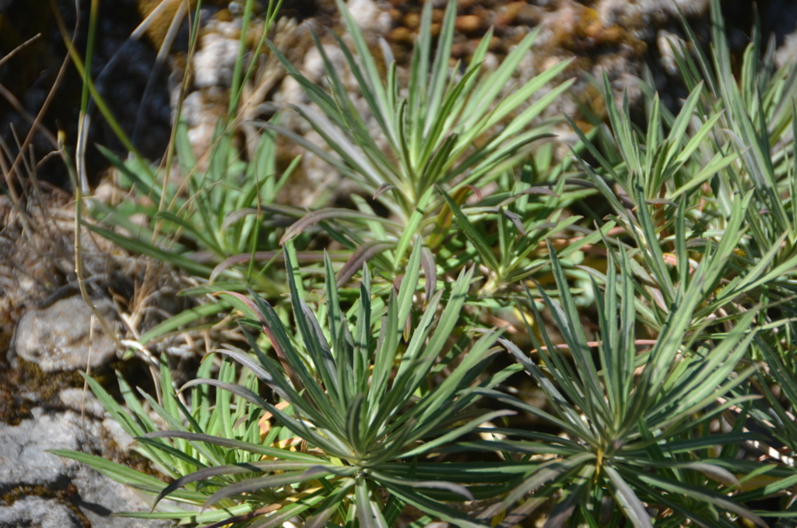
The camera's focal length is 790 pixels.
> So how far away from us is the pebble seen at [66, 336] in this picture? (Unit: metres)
0.256 m
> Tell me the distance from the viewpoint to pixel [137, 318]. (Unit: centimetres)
26.0 cm
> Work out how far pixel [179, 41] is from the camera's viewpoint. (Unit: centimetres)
30.3 cm
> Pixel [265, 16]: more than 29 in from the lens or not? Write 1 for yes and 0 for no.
0
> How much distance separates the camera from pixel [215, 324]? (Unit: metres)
0.258 m
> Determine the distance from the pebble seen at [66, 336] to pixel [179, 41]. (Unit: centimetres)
12.1 cm
